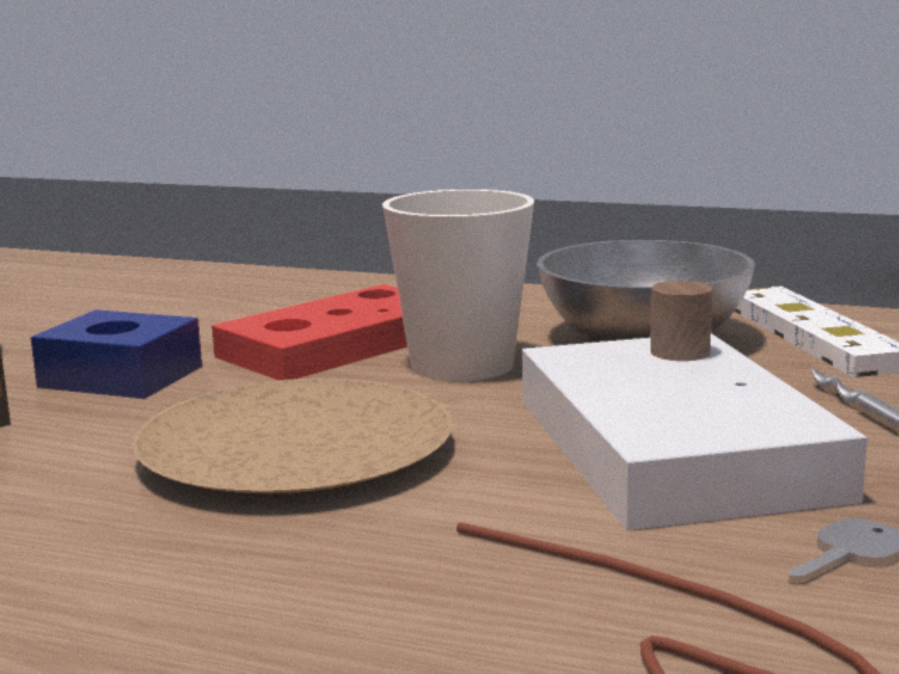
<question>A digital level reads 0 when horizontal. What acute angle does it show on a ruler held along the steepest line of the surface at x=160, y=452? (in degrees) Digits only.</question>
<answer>22</answer>
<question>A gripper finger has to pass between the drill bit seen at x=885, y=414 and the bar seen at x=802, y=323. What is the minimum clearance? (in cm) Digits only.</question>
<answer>1.9</answer>
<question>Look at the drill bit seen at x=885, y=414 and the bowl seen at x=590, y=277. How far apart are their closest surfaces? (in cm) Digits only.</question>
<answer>5.8</answer>
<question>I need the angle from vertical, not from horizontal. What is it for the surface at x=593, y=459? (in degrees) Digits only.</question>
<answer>0</answer>
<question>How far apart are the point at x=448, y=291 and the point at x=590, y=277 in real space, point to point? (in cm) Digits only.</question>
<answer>14.0</answer>
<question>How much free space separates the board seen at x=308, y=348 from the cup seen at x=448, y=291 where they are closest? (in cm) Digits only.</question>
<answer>1.7</answer>
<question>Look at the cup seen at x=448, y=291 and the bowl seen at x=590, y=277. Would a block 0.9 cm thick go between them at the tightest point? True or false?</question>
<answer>true</answer>
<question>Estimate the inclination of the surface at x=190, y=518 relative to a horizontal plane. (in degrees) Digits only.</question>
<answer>0</answer>
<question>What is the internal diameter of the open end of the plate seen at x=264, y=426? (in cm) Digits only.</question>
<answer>13.0</answer>
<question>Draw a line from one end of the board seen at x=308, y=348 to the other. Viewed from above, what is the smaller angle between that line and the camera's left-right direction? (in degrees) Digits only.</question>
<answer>43</answer>
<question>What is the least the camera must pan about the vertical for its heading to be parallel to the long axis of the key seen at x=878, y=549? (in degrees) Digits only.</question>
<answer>52</answer>
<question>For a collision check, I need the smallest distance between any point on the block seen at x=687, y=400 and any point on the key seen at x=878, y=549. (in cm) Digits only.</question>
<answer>1.8</answer>
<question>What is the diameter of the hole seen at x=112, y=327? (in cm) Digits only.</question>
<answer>2.7</answer>
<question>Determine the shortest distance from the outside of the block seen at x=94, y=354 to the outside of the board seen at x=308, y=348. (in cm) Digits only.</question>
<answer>1.3</answer>
